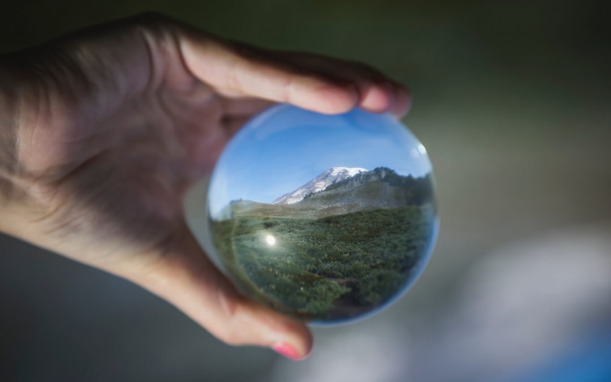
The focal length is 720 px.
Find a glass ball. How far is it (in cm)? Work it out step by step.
Location: (322, 213)
Edges: (207, 205), (436, 218)
Apparent span = √((436 - 207)² + (218 - 205)²) = 229 px
Physical span ≈ 8.0 cm
Distance = focal length × physical span / apparent span = 720 × 8.0 / 229 = 25.2 cm
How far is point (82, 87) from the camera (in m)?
0.266
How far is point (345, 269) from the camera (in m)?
0.246
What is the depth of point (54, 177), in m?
0.273
